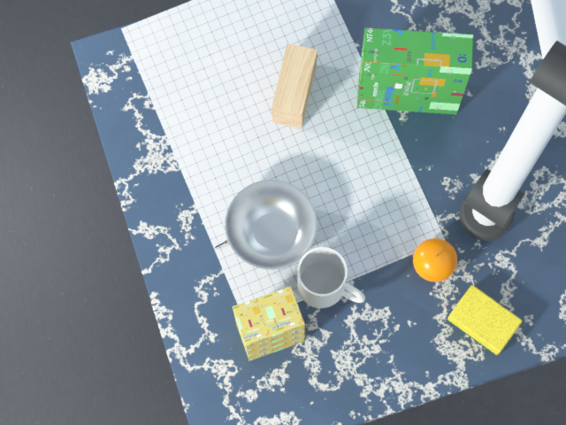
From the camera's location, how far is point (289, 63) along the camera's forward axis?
7.623ft

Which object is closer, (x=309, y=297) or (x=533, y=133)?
(x=533, y=133)

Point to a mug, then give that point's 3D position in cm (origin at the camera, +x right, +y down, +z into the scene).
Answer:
(325, 279), at (6.6, 10.5, 231.5)

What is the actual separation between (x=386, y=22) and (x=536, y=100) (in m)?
0.54

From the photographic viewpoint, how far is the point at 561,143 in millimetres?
2370

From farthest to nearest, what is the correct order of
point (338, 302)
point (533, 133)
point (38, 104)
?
point (38, 104), point (338, 302), point (533, 133)

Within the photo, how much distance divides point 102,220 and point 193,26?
0.71m

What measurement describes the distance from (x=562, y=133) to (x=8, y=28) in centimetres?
130.3

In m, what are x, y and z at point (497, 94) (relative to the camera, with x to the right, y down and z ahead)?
(0.349, -0.192, 2.391)

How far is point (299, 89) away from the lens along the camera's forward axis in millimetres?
2313

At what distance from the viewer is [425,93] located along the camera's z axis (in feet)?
7.51

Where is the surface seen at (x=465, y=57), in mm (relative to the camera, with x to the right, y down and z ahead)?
(270, -228, 2172)

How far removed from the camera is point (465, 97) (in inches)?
94.10

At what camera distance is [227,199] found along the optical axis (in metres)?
2.35

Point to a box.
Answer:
(414,70)

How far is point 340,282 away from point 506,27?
51.0 cm

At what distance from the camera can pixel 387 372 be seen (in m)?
2.28

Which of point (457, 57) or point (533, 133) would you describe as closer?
point (533, 133)

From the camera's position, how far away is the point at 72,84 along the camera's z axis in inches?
121.62
